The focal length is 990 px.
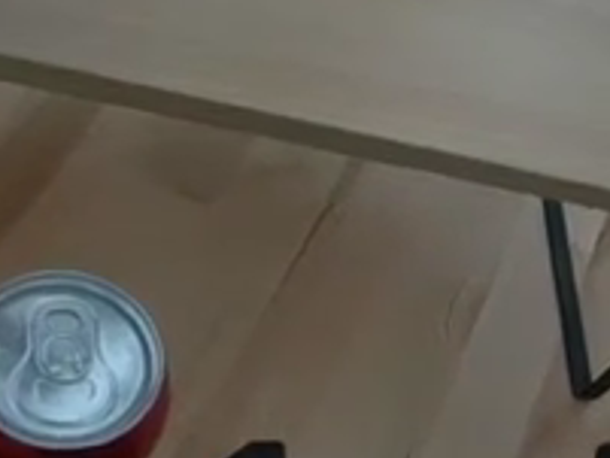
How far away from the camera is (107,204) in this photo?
452mm

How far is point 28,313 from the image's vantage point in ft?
0.896

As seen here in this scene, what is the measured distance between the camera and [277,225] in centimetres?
47.5

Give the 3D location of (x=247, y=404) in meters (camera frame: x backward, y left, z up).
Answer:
(-0.416, 0.024, -0.075)

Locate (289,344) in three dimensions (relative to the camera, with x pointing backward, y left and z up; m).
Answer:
(-0.439, 0.007, -0.052)

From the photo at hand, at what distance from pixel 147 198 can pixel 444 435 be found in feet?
0.571

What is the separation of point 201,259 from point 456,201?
14.8 cm

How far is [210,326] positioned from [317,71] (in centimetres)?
14.7

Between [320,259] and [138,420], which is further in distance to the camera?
[320,259]

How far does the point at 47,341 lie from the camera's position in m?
0.269

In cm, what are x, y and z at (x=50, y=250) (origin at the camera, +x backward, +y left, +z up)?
(-43.0, 10.9, -1.0)

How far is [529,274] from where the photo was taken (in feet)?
1.668

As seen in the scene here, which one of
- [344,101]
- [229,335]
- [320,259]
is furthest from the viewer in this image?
[320,259]

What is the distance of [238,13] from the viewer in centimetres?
33.2

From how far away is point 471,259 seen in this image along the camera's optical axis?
0.502 metres

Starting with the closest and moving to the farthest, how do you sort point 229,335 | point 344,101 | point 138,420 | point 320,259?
1. point 138,420
2. point 344,101
3. point 229,335
4. point 320,259

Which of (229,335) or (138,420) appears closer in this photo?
(138,420)

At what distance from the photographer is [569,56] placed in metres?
0.378

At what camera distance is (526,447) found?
1.464 feet

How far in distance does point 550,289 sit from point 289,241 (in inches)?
5.57

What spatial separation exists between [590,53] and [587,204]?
7.1 centimetres

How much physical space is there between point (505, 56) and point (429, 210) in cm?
15.6
